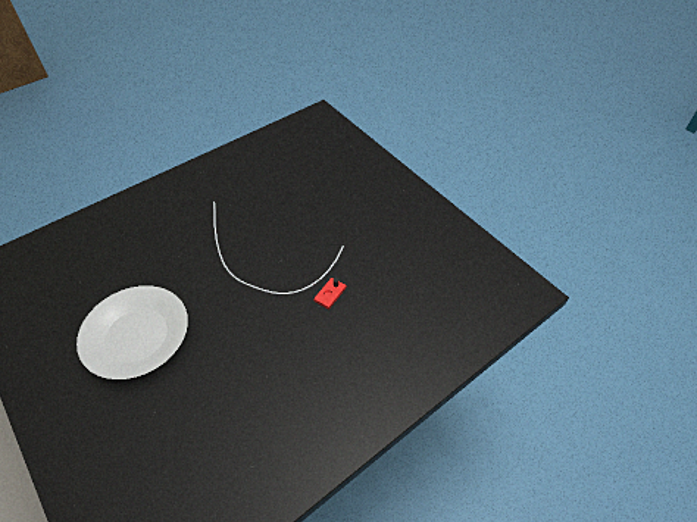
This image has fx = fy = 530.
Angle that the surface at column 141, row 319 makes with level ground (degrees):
0
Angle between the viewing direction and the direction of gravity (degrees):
38
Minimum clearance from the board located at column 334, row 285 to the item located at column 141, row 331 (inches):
10
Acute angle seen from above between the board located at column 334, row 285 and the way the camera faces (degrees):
34
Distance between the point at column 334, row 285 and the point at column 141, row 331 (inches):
15
